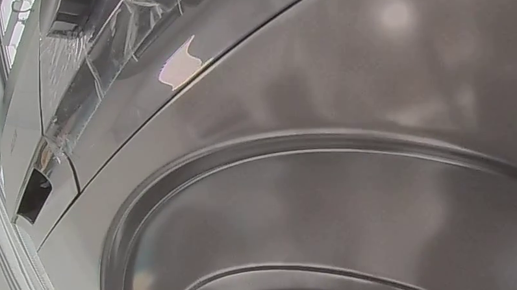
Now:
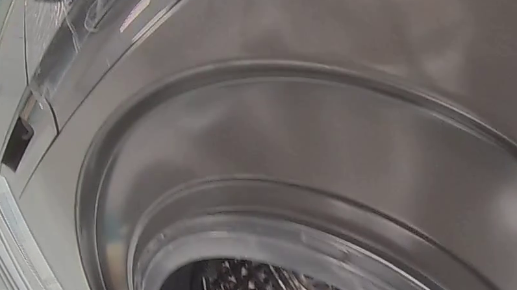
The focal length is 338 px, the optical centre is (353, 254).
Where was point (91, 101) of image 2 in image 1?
[114, 166]
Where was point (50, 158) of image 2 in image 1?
[71, 218]
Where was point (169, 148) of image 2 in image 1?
[211, 227]
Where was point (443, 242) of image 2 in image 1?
out of view
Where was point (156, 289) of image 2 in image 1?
out of view
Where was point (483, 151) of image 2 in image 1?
out of view
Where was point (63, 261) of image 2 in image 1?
out of view
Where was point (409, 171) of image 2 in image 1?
out of view
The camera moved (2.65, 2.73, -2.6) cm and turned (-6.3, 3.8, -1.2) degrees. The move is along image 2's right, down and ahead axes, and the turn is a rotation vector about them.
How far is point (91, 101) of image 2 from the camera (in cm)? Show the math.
Match in image 1: (114, 166)
Lens distortion: too large to triangulate
Estimated depth ≈ 14.8 cm
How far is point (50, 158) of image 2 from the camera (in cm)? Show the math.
Match in image 1: (71, 218)
Lens distortion: too large to triangulate
Estimated depth ≈ 19.3 cm
